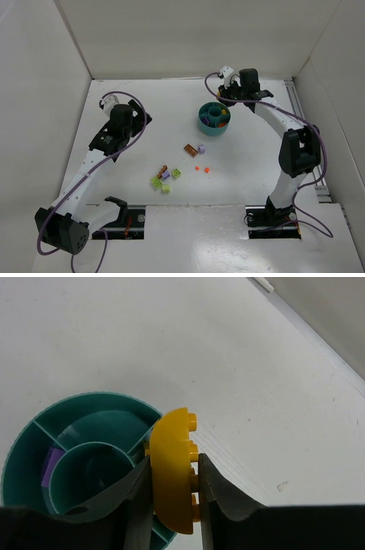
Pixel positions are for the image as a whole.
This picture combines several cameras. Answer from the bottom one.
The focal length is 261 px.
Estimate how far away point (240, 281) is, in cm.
35.7
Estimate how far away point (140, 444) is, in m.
0.217
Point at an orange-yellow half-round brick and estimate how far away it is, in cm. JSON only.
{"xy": [173, 484], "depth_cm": 13.2}
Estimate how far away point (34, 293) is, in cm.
31.4
